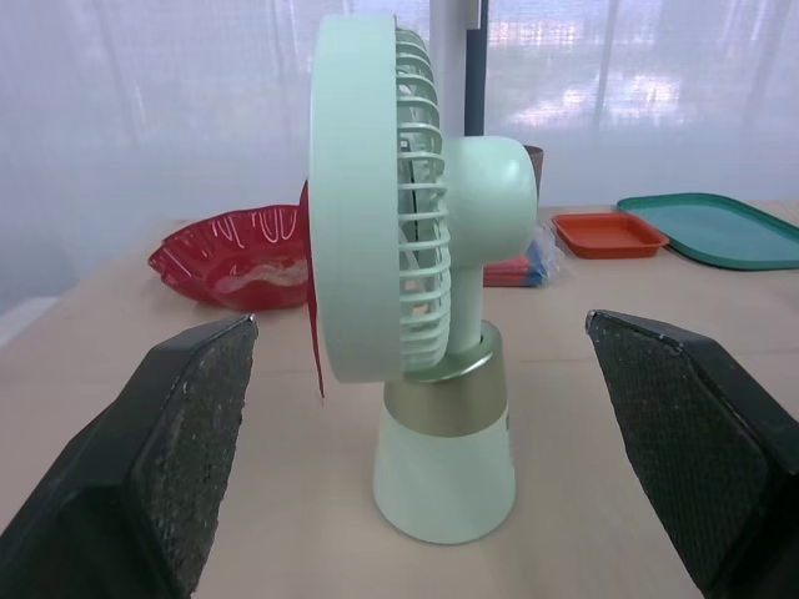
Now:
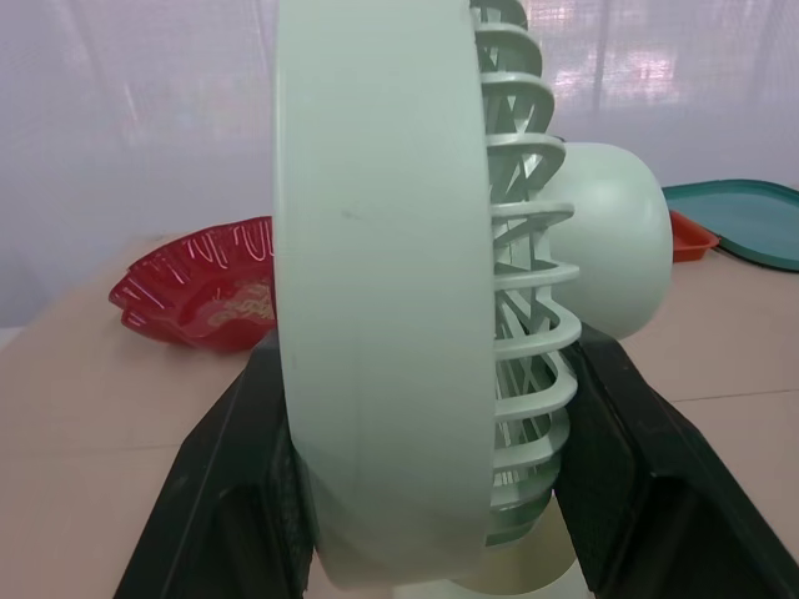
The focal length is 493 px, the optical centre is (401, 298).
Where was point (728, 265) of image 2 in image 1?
[677, 263]
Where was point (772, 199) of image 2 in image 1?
[726, 211]
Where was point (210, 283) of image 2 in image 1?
[230, 259]
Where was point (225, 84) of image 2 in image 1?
[246, 88]
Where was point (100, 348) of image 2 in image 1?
[138, 305]
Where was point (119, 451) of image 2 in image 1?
hidden
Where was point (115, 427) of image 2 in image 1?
hidden
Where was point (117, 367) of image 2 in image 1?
[154, 319]
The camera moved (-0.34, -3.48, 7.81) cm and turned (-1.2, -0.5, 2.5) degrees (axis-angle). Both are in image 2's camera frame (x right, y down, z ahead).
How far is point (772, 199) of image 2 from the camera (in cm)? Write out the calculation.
In image 1: (726, 211)
Lens distortion: small
With the camera's turn undone = (726, 211) rotated by (1.2, 0.5, -2.5) degrees = (729, 185)
Parallax in x = 729 − 772 = -43 px
Pixels from centre = 729 − 401 = 328 px
Depth = (focal length × move right − pixels from centre × move ahead) / parallax = (493 × (-0.34) − 328 × 7.81) / (-43) = (-167.62 − 2561.68) / (-43) = -2729.3 / (-43) = 63.5 cm
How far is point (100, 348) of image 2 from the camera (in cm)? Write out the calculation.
In image 1: (138, 305)
Lens distortion: small
With the camera's turn undone = (138, 305) rotated by (1.2, 0.5, -2.5) degrees = (144, 306)
Parallax in x = 144 − 100 = 44 px
Pixels from centre = 144 − 401 = -257 px
Depth = (focal length × move right − pixels from centre × move ahead) / parallax = (493 × (-0.34) − (-257) × 7.81) / 44 = (-167.62 − (-2007.17)) / 44 = 1839.55 / 44 = 41.8 cm
